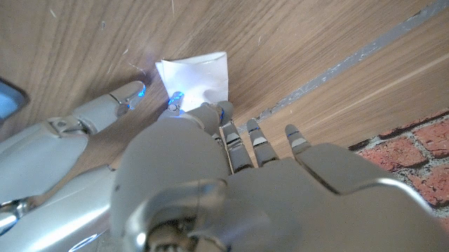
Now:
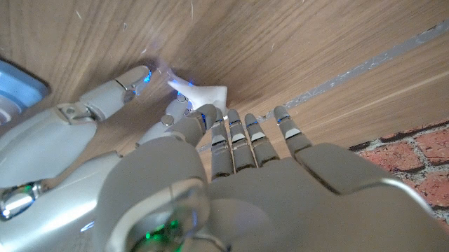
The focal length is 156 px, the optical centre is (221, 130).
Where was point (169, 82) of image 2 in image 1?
moved
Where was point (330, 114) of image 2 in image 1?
[325, 111]
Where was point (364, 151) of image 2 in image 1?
[364, 150]
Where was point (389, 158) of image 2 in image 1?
[391, 155]
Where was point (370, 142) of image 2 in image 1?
[368, 140]
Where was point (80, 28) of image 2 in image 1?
[55, 28]
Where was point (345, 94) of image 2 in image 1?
[338, 88]
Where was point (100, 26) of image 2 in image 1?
[77, 25]
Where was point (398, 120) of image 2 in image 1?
[394, 115]
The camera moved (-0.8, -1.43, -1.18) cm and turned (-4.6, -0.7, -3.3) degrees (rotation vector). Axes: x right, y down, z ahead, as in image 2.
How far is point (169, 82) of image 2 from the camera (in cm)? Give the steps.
In image 1: it moved, so can't triangulate
Depth by eye ≈ 18.7 cm
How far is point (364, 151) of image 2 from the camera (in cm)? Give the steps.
In image 1: (364, 150)
Lens distortion: small
Without the rotation = (364, 150) rotated by (4.6, 0.7, 3.3) degrees = (365, 146)
Parallax in y = 146 - 151 = -5 px, too small to triangulate
Depth by eye ≈ 37.6 cm
